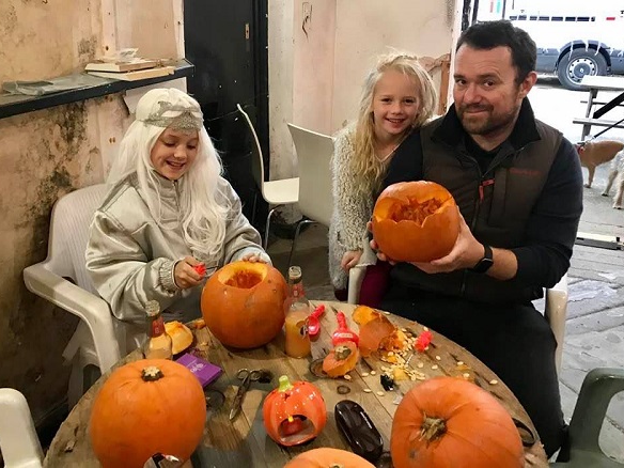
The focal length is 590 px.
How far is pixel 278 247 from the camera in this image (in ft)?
14.0

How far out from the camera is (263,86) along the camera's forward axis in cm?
412

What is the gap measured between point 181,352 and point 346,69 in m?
3.51

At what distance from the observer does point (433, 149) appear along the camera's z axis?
1.94 metres

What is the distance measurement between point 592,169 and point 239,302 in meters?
5.09

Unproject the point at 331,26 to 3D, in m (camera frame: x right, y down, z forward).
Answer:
(0.15, -1.58, 4.45)

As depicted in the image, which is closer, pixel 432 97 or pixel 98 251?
pixel 98 251

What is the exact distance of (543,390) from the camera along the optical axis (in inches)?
68.5

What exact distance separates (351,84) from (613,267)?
7.59ft

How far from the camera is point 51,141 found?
80.7 inches

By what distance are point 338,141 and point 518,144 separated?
773 millimetres

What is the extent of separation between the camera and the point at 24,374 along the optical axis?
2127 millimetres

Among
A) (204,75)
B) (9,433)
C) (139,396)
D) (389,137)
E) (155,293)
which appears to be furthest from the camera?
(204,75)

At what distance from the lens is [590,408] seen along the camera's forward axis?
62.2 inches

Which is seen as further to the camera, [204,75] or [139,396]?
[204,75]

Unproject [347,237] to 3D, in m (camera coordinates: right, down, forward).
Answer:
(0.14, 0.01, 2.27)

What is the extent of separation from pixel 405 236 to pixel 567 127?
6882 millimetres

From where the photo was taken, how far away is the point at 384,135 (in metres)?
2.23

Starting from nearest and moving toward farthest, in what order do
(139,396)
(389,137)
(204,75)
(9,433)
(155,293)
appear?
(139,396), (9,433), (155,293), (389,137), (204,75)

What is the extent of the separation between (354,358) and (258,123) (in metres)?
2.99

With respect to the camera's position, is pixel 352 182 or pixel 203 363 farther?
pixel 352 182

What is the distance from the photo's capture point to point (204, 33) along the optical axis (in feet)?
11.2

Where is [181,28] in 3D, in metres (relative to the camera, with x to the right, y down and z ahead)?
(-0.59, -0.92, 2.63)
